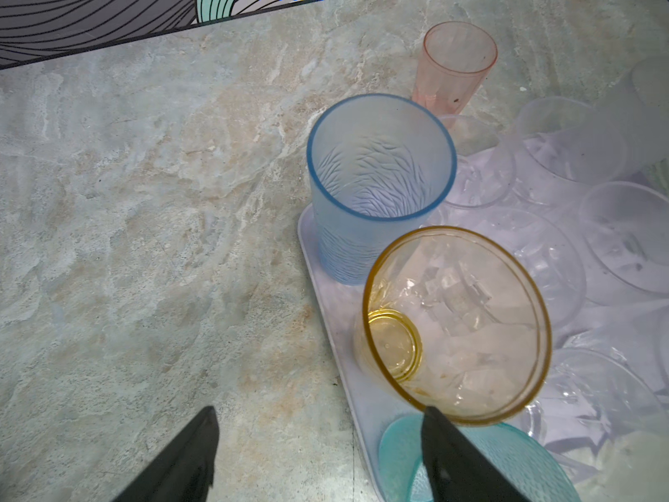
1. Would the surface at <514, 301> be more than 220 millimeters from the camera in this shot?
no
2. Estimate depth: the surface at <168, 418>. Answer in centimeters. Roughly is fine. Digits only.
23
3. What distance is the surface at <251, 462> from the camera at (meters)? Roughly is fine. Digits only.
0.22
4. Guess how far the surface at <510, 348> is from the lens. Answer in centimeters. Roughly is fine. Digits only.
14
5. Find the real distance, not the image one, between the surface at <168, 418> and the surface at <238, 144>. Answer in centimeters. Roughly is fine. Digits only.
27
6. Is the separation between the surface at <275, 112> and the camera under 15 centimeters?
no
